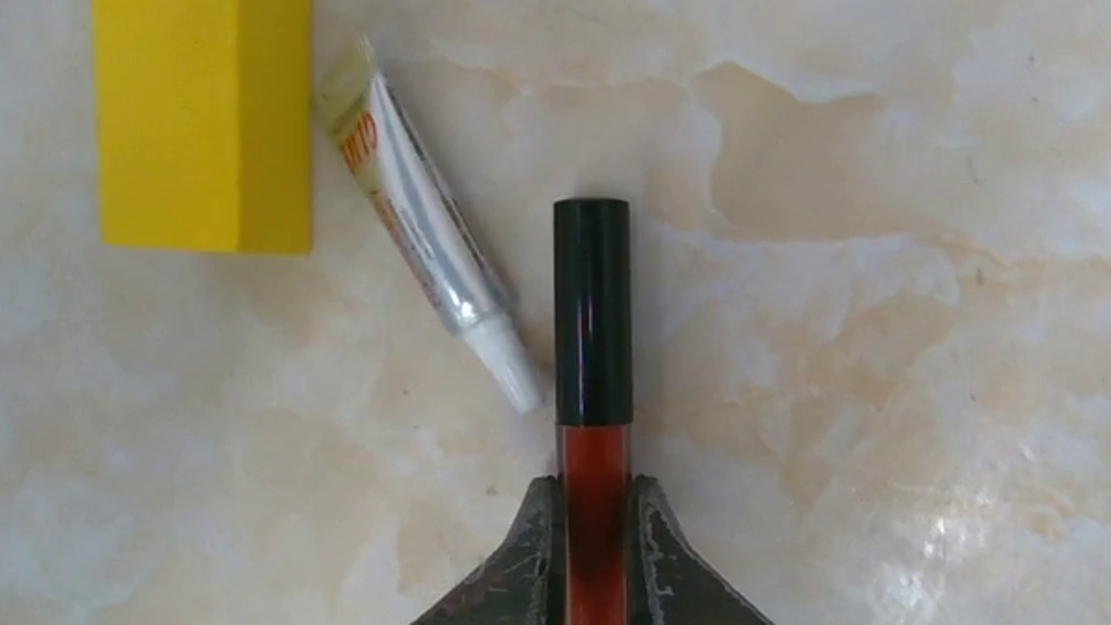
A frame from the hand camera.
The small silver tube at column 429, row 245 is approximately 1.2 cm in width.
Tip to tip, the small silver tube at column 429, row 245 measures about 7.0 cm.
The z-distance from the camera to the red lip-gloss tube at column 591, row 472 is 13.6 cm.
